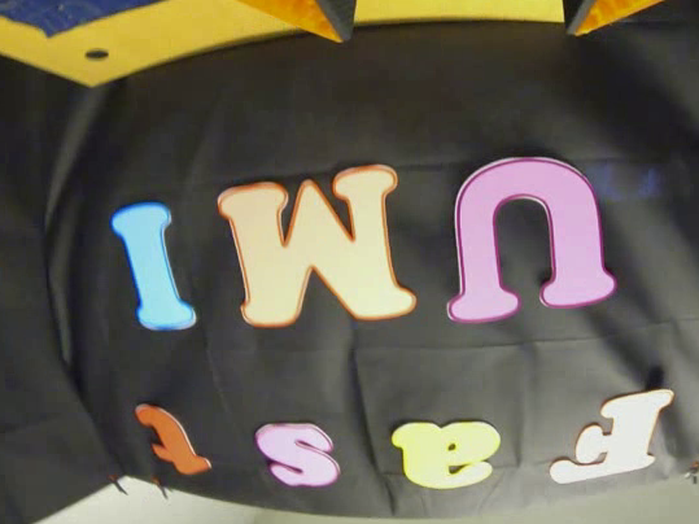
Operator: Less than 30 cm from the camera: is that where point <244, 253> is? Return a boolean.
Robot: false
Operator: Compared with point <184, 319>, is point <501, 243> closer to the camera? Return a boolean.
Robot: true
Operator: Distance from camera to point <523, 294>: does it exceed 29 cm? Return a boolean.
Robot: true
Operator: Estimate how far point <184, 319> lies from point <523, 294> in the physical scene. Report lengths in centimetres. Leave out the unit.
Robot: 62.0
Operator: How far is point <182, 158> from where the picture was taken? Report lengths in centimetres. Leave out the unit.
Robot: 69.9
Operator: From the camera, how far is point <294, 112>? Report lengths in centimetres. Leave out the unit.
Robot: 67.2
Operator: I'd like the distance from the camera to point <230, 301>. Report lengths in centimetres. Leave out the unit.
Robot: 73.8
